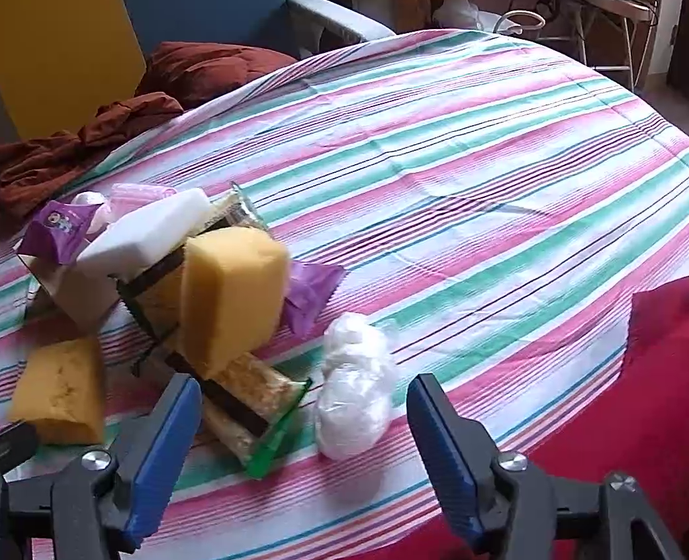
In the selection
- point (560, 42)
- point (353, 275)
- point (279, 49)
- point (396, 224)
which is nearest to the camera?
point (353, 275)

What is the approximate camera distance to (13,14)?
55.6 cm

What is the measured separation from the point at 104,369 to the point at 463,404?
235 millimetres

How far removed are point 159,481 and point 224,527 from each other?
0.452ft

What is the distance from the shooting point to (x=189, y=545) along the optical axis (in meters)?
0.174

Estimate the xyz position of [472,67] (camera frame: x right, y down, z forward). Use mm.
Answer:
(178, -281, 473)

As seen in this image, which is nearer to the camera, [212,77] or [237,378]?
[237,378]

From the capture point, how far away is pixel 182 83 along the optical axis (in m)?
0.575

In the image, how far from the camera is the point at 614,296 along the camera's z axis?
24.8 cm

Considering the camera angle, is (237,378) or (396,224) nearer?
(237,378)

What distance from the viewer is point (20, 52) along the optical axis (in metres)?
0.616

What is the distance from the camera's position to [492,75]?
458 mm

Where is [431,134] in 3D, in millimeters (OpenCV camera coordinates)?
(90, -145, 383)

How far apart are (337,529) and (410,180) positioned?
27.2 cm

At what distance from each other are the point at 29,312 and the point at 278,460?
0.266 metres

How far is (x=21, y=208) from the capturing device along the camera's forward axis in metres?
0.335

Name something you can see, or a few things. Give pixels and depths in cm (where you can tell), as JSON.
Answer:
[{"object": "upright sponge", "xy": [233, 299], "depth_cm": 19.7}, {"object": "white bag", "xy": [355, 385], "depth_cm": 19.1}, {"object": "red garment", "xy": [643, 458]}, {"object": "packet", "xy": [253, 398], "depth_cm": 20.9}]

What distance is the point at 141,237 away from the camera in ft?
0.695
